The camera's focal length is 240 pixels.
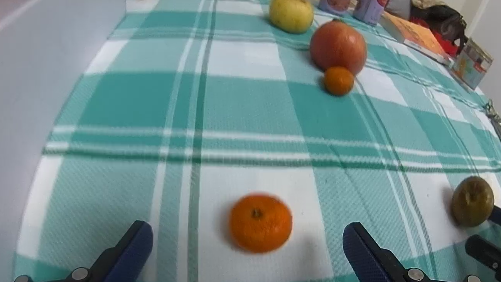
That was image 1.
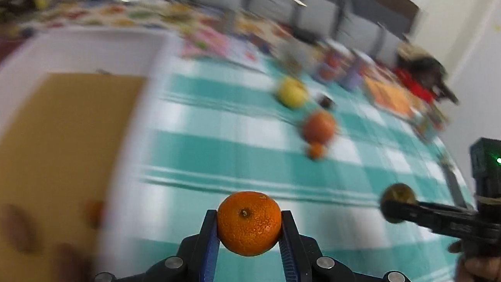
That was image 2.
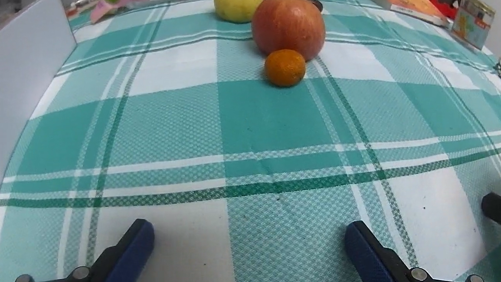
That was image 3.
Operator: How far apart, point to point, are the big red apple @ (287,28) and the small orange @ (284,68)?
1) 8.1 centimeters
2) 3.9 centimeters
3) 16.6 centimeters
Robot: 2) 3.9 centimeters
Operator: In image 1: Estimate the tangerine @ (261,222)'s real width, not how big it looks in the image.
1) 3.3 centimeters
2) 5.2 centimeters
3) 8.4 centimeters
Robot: 1) 3.3 centimeters
